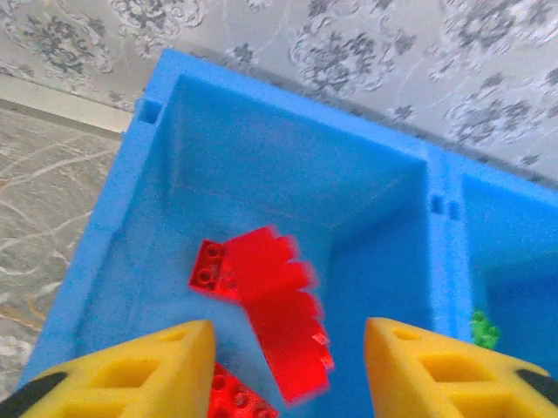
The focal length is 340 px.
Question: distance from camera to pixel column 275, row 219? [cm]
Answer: It's about 26 cm away.

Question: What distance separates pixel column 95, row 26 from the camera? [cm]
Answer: It's roughly 21 cm from the lens.

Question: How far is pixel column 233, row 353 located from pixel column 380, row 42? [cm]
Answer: Straight line: 21 cm.

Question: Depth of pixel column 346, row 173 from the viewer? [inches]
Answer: 8 in or so.

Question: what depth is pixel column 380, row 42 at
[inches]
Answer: Looks like 8 in.

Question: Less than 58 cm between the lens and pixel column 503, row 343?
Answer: Yes.

